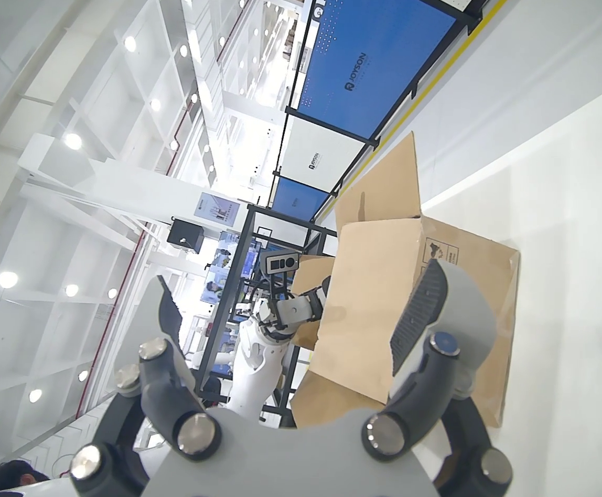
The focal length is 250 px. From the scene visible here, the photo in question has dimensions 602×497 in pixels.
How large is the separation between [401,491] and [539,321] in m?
0.36

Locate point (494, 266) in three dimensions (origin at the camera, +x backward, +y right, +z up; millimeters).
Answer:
(-315, 249, -25)

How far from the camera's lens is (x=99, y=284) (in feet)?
15.48

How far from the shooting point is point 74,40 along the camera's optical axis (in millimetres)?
3128

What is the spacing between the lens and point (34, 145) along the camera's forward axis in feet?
10.00

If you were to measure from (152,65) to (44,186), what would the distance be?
264.5 centimetres

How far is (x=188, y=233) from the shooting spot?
377.8 centimetres

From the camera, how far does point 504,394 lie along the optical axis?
30.4 centimetres

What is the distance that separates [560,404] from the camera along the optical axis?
0.795 ft

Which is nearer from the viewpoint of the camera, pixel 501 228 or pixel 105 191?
pixel 501 228

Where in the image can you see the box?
[373, 288]

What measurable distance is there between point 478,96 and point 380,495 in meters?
2.06

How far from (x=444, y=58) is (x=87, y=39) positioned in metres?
4.52

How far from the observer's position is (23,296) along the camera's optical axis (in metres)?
3.38

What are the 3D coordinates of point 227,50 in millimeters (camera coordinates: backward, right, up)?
(-4936, -1532, 4038)

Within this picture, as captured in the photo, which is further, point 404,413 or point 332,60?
point 332,60

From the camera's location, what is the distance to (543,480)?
0.23 metres
